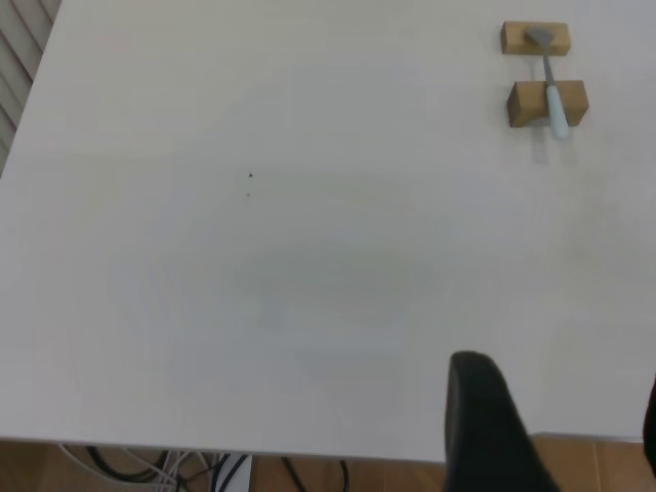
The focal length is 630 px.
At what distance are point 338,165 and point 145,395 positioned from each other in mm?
254

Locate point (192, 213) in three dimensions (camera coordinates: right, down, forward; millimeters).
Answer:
(-124, -35, 548)

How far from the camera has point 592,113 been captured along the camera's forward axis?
588mm

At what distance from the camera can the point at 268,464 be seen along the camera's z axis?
126.1 cm

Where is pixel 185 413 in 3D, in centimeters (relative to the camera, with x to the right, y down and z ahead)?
(-11.3, 12.1, 47.5)

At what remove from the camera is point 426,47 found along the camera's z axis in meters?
0.624

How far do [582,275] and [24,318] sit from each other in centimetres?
45.3

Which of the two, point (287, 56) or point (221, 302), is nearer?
point (221, 302)

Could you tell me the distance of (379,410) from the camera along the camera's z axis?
1.554 ft

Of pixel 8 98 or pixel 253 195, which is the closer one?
pixel 253 195

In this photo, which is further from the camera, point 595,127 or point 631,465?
point 631,465

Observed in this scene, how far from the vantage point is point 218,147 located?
0.577m

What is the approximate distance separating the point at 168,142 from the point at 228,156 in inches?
2.26

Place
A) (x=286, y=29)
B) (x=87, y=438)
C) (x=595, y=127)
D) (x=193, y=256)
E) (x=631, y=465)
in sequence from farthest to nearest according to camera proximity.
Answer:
1. (x=631, y=465)
2. (x=286, y=29)
3. (x=595, y=127)
4. (x=193, y=256)
5. (x=87, y=438)

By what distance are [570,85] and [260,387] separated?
1.231ft

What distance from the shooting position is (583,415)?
47.0 cm

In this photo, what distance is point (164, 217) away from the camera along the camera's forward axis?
1.793ft

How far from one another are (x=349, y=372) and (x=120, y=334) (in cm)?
18.4

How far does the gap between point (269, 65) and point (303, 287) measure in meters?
0.239

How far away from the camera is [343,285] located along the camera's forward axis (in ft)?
1.696

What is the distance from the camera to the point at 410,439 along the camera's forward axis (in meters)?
0.464

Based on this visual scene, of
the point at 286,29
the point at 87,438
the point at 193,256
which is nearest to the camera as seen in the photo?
the point at 87,438

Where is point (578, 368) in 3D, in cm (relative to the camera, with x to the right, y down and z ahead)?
(18.7, 8.8, 48.5)
